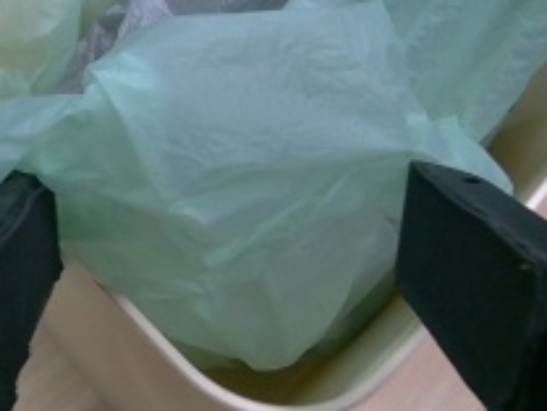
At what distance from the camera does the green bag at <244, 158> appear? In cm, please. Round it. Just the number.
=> 9
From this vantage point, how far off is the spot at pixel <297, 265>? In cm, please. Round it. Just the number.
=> 10
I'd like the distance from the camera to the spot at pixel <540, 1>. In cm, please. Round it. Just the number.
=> 12
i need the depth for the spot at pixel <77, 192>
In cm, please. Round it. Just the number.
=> 9
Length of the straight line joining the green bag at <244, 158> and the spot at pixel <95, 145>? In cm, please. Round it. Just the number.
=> 2
